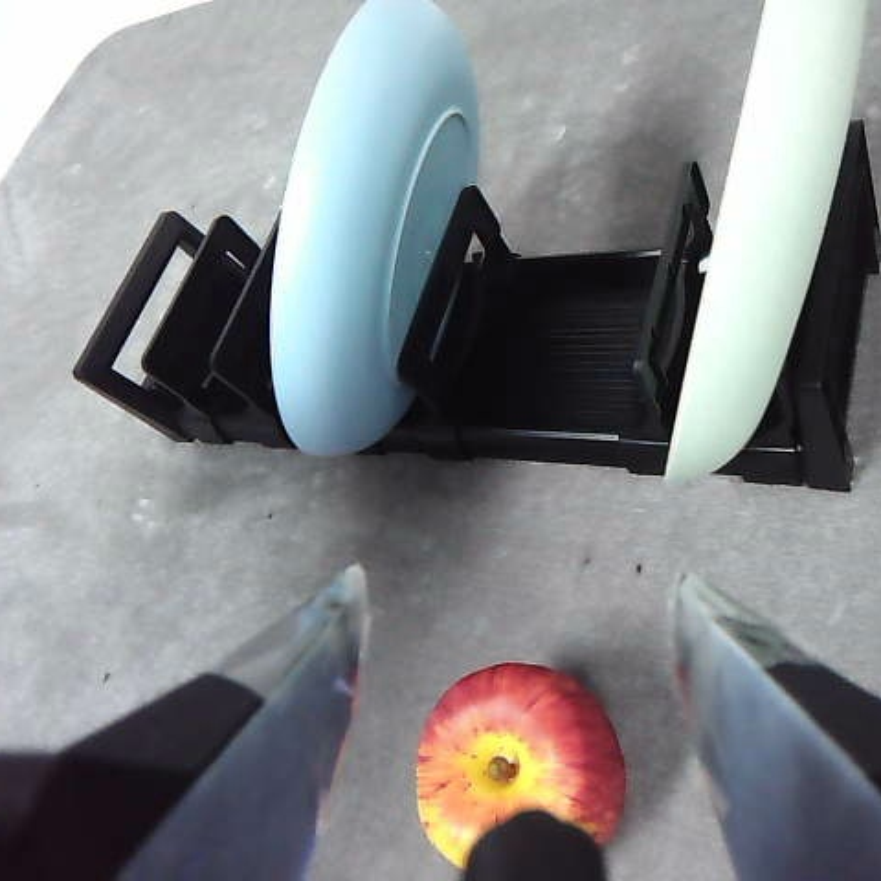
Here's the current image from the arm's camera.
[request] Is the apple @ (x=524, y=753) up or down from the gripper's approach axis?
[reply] Down
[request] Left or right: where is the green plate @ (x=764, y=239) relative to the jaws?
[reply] Right
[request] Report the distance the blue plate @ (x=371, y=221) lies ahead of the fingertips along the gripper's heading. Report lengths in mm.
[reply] About 181 millimeters
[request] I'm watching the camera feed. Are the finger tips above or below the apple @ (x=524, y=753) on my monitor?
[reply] Above
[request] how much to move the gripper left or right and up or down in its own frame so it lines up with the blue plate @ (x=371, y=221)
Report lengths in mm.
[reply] Left: 52 millimeters, then up: 39 millimeters
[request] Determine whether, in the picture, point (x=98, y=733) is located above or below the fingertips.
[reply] Below
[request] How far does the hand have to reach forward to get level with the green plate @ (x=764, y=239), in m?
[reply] About 0.094 meters
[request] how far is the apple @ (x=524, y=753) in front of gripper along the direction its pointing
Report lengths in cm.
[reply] About 10.1 centimeters
